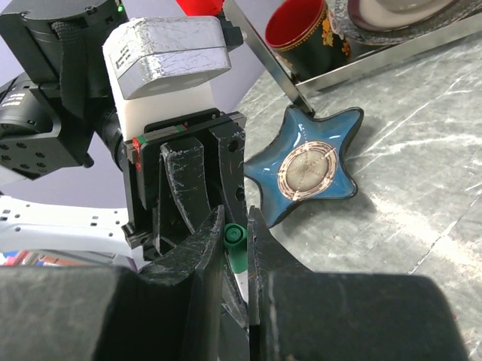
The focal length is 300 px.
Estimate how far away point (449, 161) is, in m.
0.350
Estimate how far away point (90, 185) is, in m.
0.644
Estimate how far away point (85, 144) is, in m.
0.242
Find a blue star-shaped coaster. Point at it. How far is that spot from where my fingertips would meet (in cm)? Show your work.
Where the fingertips would meet: pixel (235, 215), depth ≈ 14.9 cm
Blue star-shaped coaster: pixel (300, 167), depth ≈ 48.0 cm
Ahead = object depth − fingertip depth = 48.0 − 14.9 = 33.1 cm
Right of the fingertips ≈ 9.2 cm
Down from the fingertips ≈ -3.7 cm
Distance = √(ahead² + right² + down²) = √(33.1² + 9.2² + (-3.7)²) = 34.6 cm
